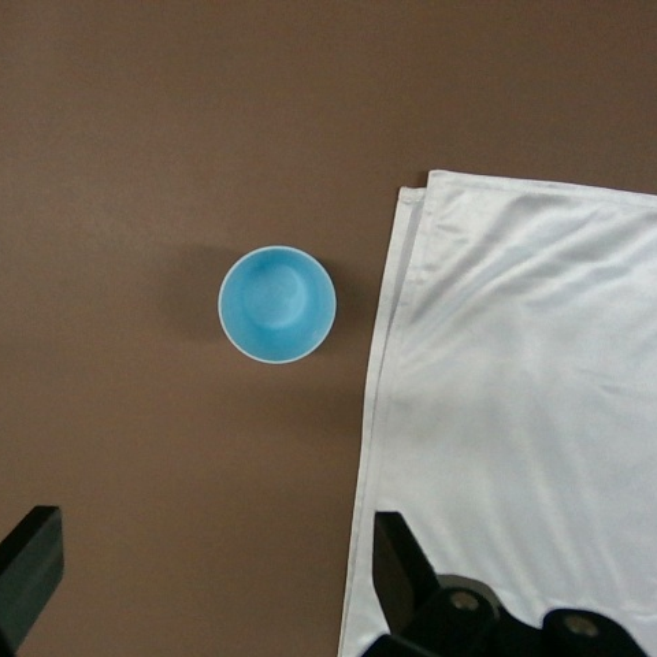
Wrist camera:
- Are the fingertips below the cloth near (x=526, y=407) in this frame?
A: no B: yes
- B
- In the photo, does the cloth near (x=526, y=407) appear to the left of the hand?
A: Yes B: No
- B
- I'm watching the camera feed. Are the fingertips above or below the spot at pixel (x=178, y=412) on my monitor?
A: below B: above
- A
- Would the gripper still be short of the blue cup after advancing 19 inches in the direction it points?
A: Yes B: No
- B
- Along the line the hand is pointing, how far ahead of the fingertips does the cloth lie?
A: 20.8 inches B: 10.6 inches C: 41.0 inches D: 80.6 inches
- B
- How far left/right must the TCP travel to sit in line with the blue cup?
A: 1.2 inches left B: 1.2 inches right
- B
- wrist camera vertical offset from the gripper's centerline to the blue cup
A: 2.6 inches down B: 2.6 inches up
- B
